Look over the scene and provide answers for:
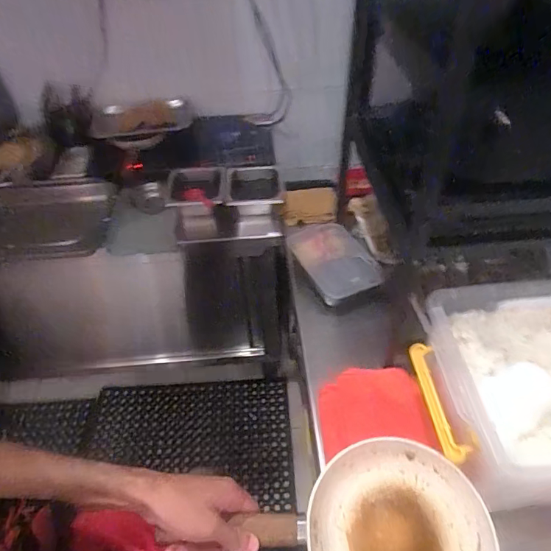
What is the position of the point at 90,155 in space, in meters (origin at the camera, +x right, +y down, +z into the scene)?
(-0.616, -0.398, 1.399)

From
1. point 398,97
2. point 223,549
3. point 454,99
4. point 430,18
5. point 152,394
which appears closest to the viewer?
point 223,549

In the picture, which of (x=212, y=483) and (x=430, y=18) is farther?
(x=430, y=18)

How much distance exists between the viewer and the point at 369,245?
1037mm

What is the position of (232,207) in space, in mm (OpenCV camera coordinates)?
(-117, -185, 1142)

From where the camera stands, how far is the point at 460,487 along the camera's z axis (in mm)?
502

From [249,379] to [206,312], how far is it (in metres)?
0.347

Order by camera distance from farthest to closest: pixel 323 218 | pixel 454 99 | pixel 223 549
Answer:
pixel 323 218 → pixel 454 99 → pixel 223 549

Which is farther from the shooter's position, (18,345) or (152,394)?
(152,394)

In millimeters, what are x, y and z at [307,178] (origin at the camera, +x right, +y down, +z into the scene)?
(134, -406, 1764)

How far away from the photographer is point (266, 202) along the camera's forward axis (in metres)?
1.130

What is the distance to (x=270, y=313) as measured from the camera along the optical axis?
148.1cm

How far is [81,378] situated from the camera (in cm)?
161.6

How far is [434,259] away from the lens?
967 mm

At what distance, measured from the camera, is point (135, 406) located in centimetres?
168.1

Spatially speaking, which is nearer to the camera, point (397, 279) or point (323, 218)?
point (397, 279)

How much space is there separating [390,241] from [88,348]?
1.184m

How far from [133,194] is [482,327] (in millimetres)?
961

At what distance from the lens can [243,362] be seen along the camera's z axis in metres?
1.614

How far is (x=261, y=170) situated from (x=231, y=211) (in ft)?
0.630

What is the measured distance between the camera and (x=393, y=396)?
2.617ft

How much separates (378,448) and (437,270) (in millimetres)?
541

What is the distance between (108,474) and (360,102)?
860mm
